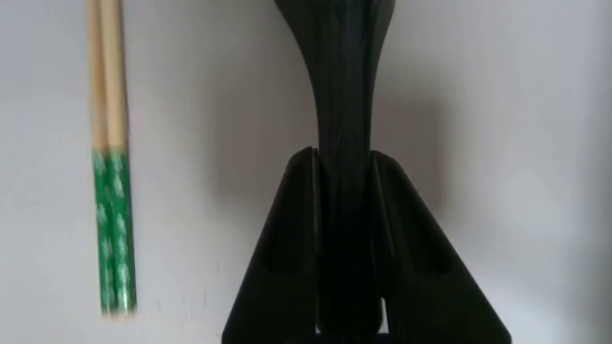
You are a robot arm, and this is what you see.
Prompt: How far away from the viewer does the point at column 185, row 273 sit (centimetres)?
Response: About 17.8 cm.

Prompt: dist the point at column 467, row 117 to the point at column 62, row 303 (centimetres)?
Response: 21.8 cm or so.

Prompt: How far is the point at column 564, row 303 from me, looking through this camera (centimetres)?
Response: That's 17.1 cm.

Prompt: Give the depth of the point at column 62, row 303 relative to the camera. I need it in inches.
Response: Roughly 7.4 in.

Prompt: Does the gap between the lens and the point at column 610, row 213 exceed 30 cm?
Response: no

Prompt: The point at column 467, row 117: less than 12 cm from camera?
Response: no

